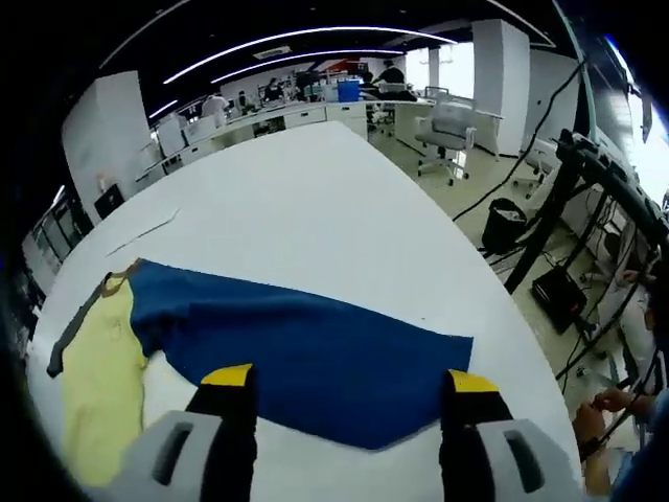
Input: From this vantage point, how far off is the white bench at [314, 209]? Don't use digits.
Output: Twenty-nine centimetres.
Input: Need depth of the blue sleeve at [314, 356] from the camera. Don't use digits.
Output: Fifteen centimetres.
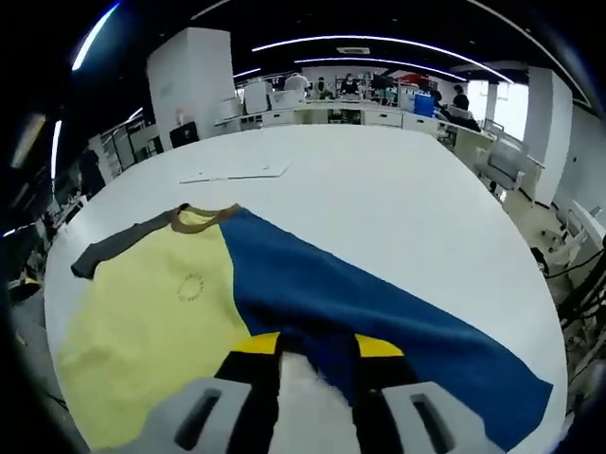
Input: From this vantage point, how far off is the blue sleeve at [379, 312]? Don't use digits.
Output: Fourteen centimetres.
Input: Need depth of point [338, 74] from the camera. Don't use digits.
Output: Four hundred fourteen centimetres.
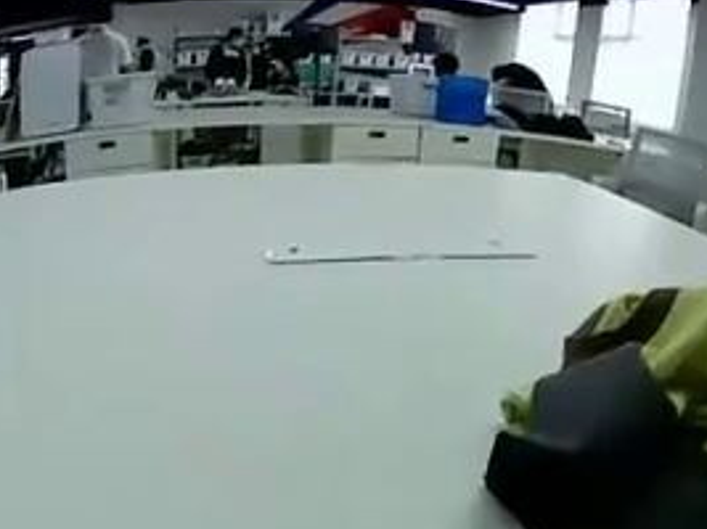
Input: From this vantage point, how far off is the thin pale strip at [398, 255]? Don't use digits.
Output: Fifty-eight centimetres.
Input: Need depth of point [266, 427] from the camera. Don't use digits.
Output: Twenty-nine centimetres.
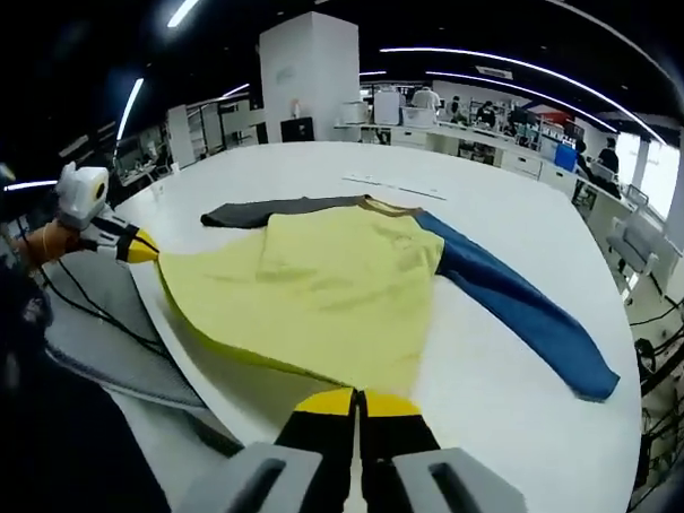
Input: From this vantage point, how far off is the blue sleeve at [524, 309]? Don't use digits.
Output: Twenty-three centimetres.
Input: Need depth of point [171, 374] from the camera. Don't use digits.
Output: Nineteen centimetres.
